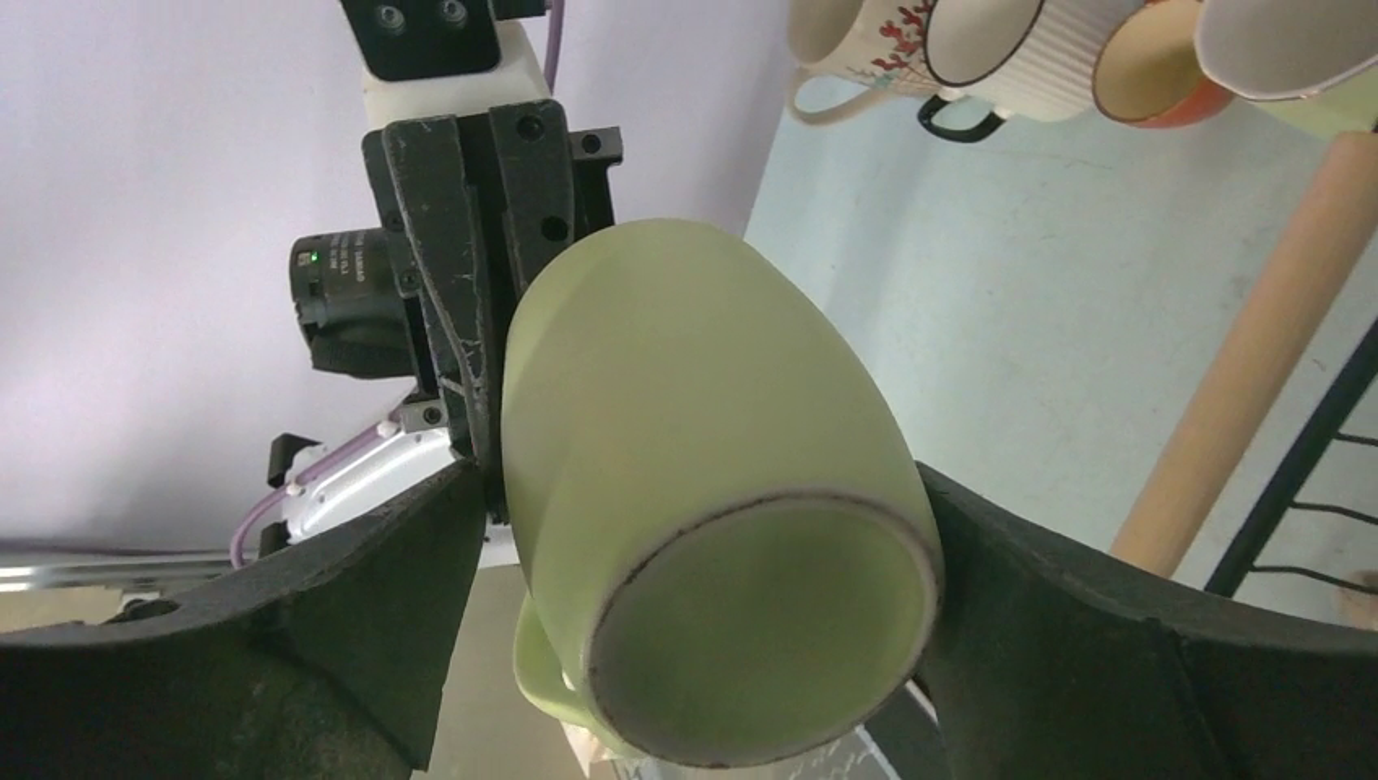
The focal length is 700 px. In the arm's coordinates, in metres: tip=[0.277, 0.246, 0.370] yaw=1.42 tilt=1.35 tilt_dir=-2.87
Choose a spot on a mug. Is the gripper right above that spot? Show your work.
Mug: at (725, 528)
Going straight down, the gripper lands at: (1362, 504)
Offset right in the picture ≈ 0.049 m (measured parallel to the ground, though from here the point appears left of the landing spot)
Offset up in the picture ≈ -0.013 m
Picture right, in the arm's axes = (cos(yaw), sin(yaw)) = (cos(1.42), sin(1.42)) = (0.150, 0.989)
Picture up, in the arm's axes = (-sin(yaw), cos(yaw)) = (-0.989, 0.150)
Move = offset right * picture right + offset up * picture up = 0.049 * (0.150, 0.989) + (-0.013) * (-0.989, 0.150) = (0.020, 0.047) m
Goal = tip + move = (0.277, 0.246) + (0.020, 0.047) = (0.297, 0.293) m
Length of the move = sqrt(0.020^2 + 0.047^2) = 0.051 m
Lined up (within 0.02 m)? 0.051 >= 0.02, so no
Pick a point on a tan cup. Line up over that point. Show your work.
Tan cup: at (853, 36)
Going straight down, the gripper lands at: (1362, 504)
Offset right in the picture ≈ -0.168 m
Offset up in the picture ≈ 0.309 m
Picture right, in the arm's axes = (cos(yaw), sin(yaw)) = (cos(1.42), sin(1.42)) = (0.150, 0.989)
Picture up, in the arm's axes = (-sin(yaw), cos(yaw)) = (-0.989, 0.150)
Move = offset right * picture right + offset up * picture up = -0.168 * (0.150, 0.989) + 0.309 * (-0.989, 0.150) = (-0.331, -0.120) m
Goal = tip + move = (0.277, 0.246) + (-0.331, -0.120) = (-0.054, 0.126) m
Length of the move = sqrt((-0.331)^2 + (-0.120)^2) = 0.352 m
Lined up already (within 0.02 m)? 0.352 >= 0.02, so no
